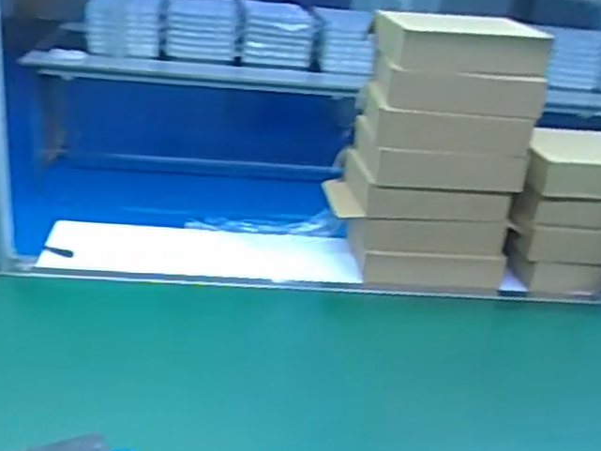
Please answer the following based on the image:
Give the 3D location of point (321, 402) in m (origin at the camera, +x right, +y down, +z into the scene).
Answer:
(0.057, 0.492, 2.068)

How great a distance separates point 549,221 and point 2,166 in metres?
1.210

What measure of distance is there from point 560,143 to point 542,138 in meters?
0.053

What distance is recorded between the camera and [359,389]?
208.1 centimetres

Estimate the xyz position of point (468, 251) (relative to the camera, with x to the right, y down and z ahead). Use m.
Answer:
(0.393, 0.062, 1.762)

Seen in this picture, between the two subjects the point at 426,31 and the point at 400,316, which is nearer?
the point at 426,31

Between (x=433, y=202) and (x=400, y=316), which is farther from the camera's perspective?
(x=400, y=316)

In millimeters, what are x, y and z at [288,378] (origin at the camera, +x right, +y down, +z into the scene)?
(-33, 411, 2002)

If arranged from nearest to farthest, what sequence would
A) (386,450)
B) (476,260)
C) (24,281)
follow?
(24,281)
(476,260)
(386,450)

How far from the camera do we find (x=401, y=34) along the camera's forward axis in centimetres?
165.1

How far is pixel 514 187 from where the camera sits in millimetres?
1701

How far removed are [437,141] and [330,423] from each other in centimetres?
84.0

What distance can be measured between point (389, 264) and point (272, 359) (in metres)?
0.467

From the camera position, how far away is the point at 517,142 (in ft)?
5.507

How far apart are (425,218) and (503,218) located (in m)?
0.181

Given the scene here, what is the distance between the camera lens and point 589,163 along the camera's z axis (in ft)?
5.384

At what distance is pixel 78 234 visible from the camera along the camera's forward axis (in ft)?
5.846

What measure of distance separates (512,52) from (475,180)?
11.43 inches

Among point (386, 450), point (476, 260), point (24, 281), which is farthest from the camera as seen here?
point (386, 450)

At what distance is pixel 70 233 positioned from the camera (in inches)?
69.81

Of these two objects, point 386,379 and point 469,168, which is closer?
point 469,168

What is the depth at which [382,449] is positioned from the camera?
1978 millimetres

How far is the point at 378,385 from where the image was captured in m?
2.084
